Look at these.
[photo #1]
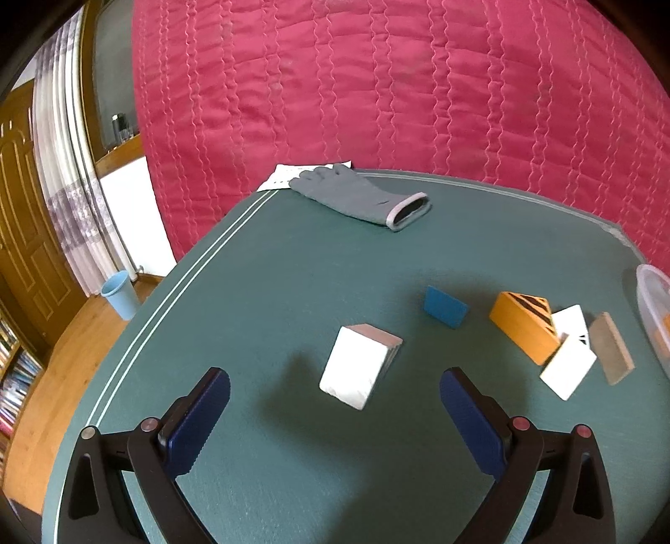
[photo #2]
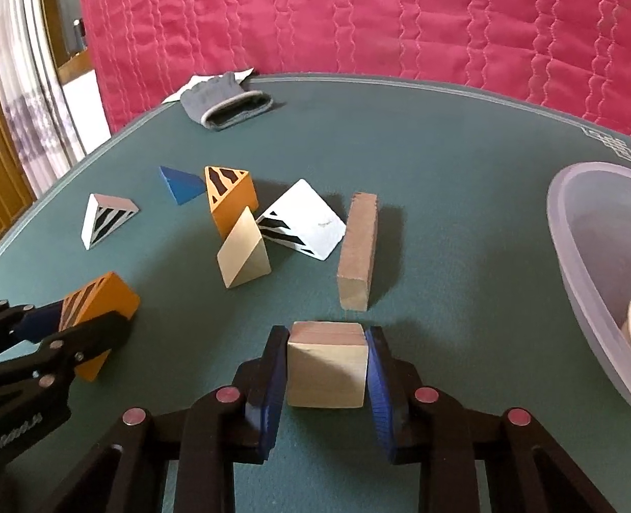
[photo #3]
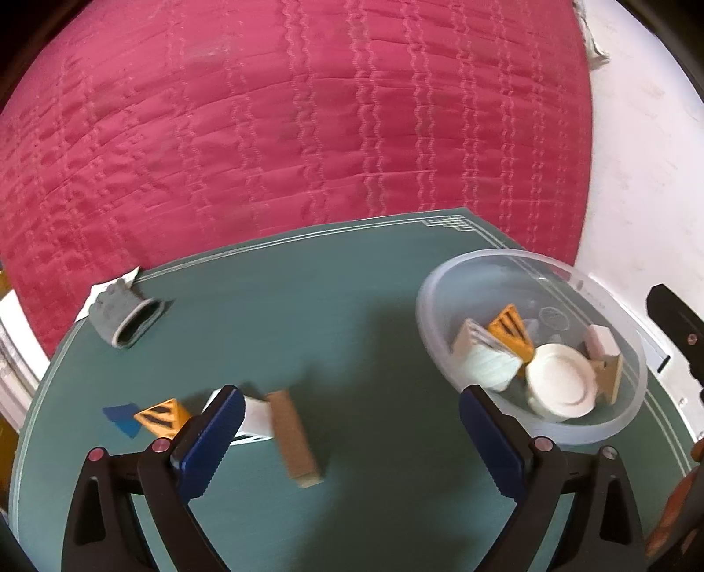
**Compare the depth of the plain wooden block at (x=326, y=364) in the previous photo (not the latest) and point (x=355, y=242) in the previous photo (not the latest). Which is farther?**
Point (x=355, y=242) in the previous photo (not the latest).

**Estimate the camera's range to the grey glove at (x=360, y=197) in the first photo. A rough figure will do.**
295 millimeters.

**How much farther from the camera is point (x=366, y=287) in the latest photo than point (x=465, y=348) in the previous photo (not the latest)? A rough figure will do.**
160 millimeters.

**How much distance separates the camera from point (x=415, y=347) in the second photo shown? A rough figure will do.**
132 millimeters.

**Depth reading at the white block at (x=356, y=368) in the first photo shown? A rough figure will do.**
136 millimeters.

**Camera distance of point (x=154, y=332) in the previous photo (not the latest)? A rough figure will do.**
152 millimeters.

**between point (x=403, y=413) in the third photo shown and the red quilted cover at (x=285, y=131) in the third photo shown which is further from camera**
The red quilted cover at (x=285, y=131) in the third photo shown.

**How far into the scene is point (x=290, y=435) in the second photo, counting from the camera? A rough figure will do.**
112 millimeters.

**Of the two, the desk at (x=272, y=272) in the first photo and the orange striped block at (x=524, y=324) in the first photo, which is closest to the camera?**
The orange striped block.

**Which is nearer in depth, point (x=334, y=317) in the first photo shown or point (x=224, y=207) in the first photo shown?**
Point (x=334, y=317) in the first photo shown.

